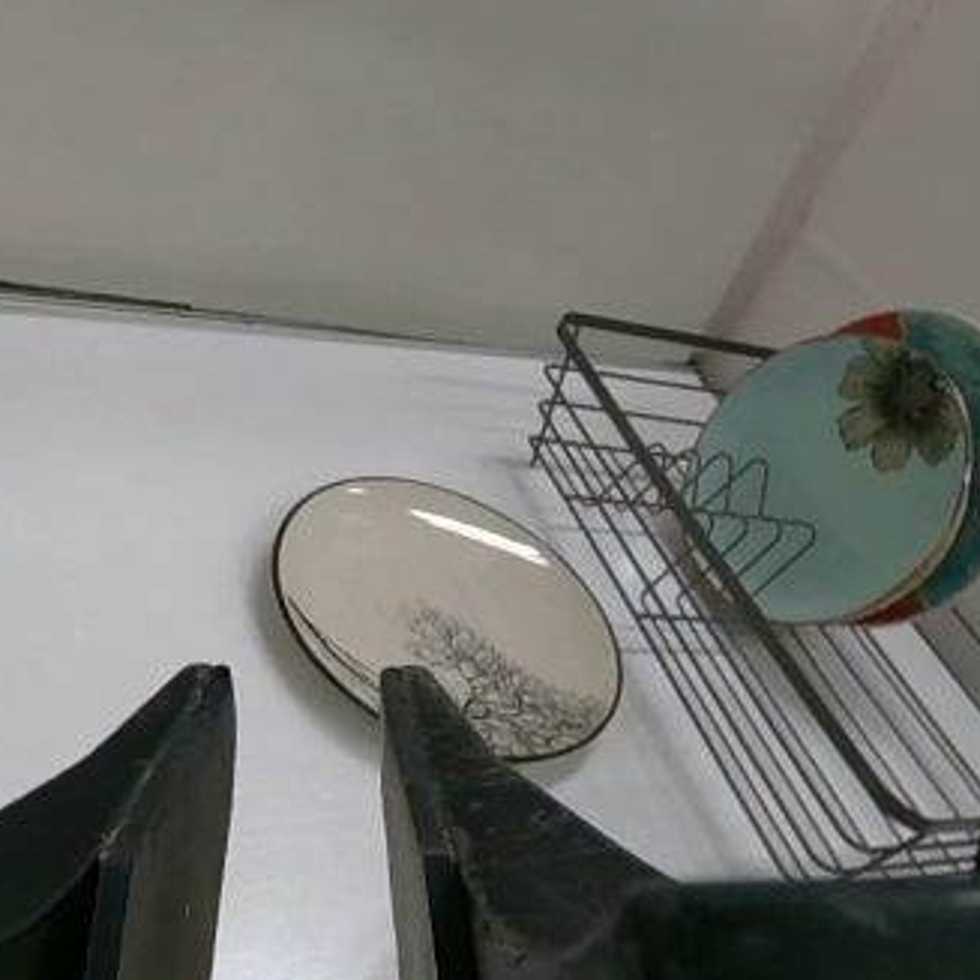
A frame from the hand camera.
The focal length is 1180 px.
What would you say the width of the pale teal plate located at [828, 487] is, in mm? Answer in JSON.
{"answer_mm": 175}
What would you say the width of the dark flower located at [900, 412] is, in mm? Answer in JSON.
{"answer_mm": 85}
Let me know the depth of the dark flower located at [900, 412]. Answer in mm. Answer in JSON.
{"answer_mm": 736}
What's the distance from my viewpoint to the rack located at [822, 795], in mm? Answer in JSON.
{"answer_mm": 680}
